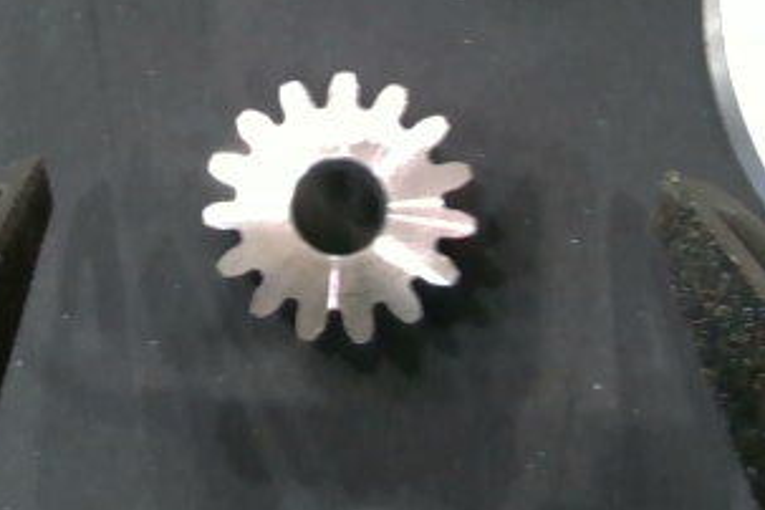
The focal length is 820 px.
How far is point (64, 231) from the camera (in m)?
0.155
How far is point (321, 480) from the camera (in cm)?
15.3
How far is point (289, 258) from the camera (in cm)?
12.9
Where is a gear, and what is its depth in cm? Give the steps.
Position in the image: (342, 150)
Endpoints: (328, 93), (351, 339)
Size in pixels = sqrt((351 - 328)**2 + (339 - 93)**2) = 247 px
Real size ~ 3.9 cm
Depth = focal length * real size / size in pixels = 820 * 3.9 / 247 = 12.9 cm
